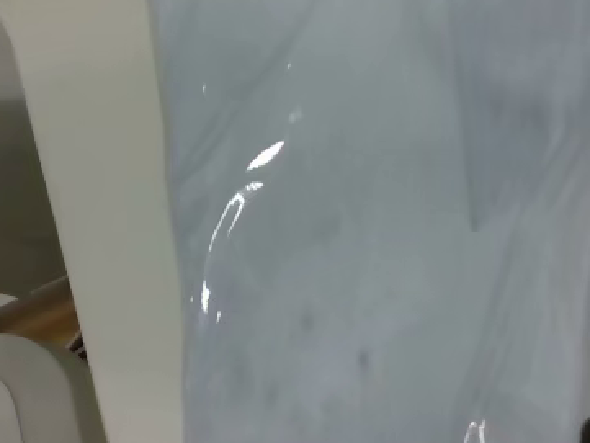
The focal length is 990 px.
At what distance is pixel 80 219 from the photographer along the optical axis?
32.7cm

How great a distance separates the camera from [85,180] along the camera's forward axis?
329 mm

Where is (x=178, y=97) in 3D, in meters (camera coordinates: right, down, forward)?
(-0.038, -0.040, 0.321)

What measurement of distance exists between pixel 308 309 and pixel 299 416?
0.099 ft

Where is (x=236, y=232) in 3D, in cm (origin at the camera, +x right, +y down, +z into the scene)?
(-1.8, 0.3, 30.0)

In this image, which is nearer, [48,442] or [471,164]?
[471,164]

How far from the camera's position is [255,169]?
0.304 metres

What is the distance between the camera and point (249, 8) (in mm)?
318

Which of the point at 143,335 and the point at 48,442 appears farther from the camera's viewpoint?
the point at 48,442

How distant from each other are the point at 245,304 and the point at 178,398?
3.5 cm

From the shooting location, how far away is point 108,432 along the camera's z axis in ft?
1.008

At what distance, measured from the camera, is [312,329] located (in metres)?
0.286

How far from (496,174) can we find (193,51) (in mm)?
108

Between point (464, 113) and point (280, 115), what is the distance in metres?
0.057

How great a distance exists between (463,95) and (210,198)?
8.3cm

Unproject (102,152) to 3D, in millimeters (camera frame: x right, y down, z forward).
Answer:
(-64, -23, 329)

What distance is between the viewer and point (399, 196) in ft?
0.945

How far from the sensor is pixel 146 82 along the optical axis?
32.7 cm

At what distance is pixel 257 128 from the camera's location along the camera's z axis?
1.011 feet
